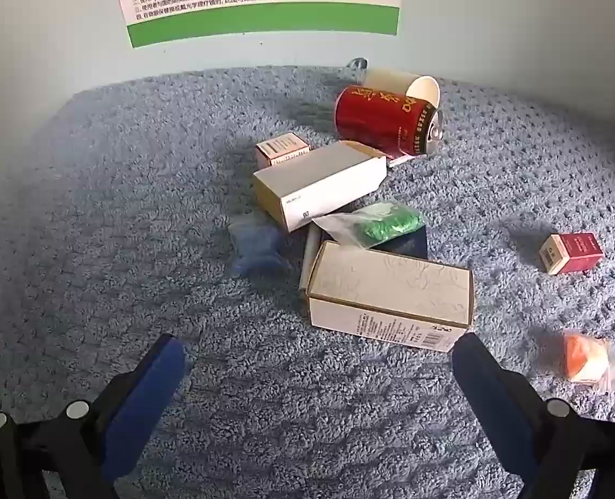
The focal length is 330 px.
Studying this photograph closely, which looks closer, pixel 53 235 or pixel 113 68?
pixel 53 235

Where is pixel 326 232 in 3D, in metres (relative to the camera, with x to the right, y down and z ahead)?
(0.016, -0.015, 0.287)

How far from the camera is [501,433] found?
7.0 centimetres

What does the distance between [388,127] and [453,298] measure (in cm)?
20.1

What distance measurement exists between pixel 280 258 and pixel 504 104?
51.0cm

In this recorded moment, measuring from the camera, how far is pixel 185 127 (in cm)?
45.2

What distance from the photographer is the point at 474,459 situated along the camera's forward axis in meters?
0.190

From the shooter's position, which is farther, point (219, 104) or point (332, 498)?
point (219, 104)

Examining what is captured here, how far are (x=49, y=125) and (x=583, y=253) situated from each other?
3.061 feet

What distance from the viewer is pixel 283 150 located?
13.26 inches

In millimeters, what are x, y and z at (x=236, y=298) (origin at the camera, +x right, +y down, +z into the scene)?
(-61, 42, 283)

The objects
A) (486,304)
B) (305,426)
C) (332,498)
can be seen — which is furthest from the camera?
(486,304)

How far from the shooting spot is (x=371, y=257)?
243 mm

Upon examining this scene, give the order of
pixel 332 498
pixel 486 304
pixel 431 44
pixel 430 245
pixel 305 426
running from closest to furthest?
pixel 332 498
pixel 305 426
pixel 486 304
pixel 430 245
pixel 431 44

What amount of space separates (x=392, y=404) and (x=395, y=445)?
32mm

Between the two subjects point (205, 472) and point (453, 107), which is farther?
point (453, 107)

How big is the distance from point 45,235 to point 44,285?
8.5cm

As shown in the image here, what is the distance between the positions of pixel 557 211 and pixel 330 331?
0.329 metres

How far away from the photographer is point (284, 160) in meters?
0.332

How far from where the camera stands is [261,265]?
0.303m

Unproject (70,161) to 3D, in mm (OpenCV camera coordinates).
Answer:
(-389, -145, 433)

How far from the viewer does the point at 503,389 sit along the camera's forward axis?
0.241 ft

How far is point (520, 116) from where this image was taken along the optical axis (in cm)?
47.7
